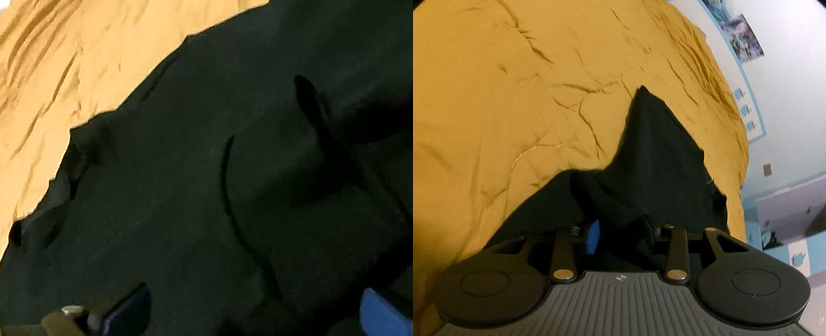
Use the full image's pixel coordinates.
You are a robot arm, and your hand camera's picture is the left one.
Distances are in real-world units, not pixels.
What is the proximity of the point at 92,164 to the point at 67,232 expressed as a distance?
0.07 metres

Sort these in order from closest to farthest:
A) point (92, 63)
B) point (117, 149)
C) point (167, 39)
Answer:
point (117, 149) → point (167, 39) → point (92, 63)

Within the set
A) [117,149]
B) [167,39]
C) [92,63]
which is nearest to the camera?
[117,149]

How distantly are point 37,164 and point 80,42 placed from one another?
1.318 ft

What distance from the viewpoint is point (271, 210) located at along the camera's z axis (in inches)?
7.83

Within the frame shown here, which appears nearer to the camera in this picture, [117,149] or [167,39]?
[117,149]

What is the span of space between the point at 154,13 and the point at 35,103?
0.54m

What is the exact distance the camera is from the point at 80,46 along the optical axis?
0.94 metres

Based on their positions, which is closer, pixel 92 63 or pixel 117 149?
pixel 117 149

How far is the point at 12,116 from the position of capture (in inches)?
45.71

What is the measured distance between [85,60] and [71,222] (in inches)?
19.07

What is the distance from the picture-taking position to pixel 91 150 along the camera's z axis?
41.4cm

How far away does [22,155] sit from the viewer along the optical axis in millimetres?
829

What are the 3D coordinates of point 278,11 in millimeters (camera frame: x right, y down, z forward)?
(50, -116, 292)

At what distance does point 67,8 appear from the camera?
50.44 inches

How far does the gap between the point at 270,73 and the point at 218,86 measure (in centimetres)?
5.1

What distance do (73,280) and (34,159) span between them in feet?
1.50

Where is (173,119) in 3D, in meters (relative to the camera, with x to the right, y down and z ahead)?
(-0.027, -0.039, 0.332)

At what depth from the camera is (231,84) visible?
297mm

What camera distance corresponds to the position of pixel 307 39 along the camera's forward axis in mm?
254

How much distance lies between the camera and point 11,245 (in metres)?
0.47

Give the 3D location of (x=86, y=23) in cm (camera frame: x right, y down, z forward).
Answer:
(-32.3, -37.7, 102.4)
